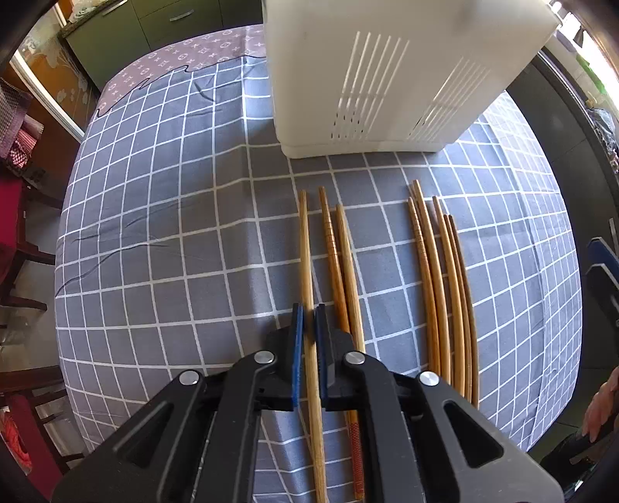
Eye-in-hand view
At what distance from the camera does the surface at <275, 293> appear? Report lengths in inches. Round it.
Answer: ~5 in
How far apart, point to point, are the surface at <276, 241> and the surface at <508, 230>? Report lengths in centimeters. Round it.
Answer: ~20 cm
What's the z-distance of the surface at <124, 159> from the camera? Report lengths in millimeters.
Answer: ~146 mm
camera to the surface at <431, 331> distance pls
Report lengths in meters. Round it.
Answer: ~0.13 m
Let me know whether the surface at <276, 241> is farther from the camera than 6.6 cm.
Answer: yep
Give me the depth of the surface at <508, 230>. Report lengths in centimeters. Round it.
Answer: ~15 cm
